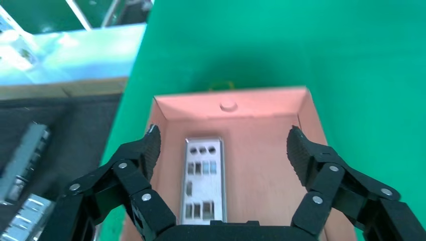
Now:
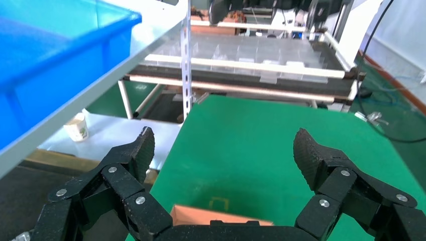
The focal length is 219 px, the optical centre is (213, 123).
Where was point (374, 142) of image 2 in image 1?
out of view
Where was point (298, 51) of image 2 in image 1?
out of view
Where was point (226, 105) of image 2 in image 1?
out of view
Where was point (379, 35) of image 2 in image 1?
out of view
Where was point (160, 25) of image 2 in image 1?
out of view
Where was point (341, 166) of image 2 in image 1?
on the gripper
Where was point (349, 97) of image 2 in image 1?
out of view
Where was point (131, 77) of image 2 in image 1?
out of view
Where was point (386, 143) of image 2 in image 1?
out of view
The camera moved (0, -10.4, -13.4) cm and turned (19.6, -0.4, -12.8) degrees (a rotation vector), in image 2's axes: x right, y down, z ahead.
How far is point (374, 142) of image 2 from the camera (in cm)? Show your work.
Same point in image 1: out of view, so can't triangulate
Depth by eye ≈ 61.5 cm
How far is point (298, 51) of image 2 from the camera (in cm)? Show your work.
Same point in image 1: out of view, so can't triangulate
Depth by eye ≈ 112.8 cm
